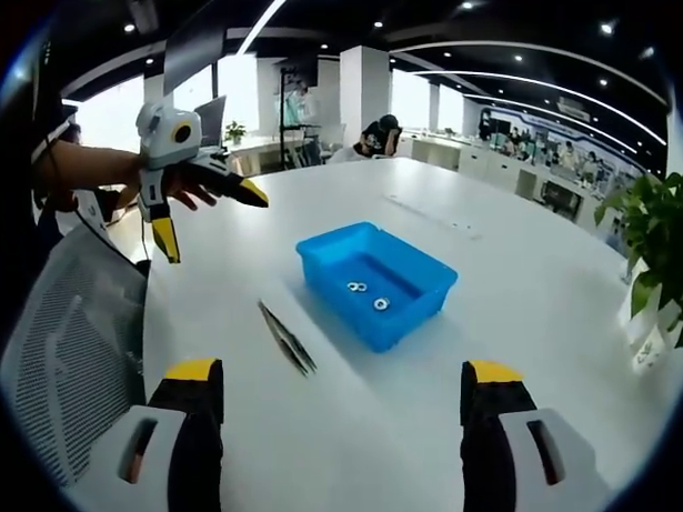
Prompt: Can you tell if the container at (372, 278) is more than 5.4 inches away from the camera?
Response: Yep

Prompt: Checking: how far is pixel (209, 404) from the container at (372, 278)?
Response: About 10.8 inches

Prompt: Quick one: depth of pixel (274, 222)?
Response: About 19.0 inches

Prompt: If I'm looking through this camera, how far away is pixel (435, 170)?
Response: About 38.6 inches

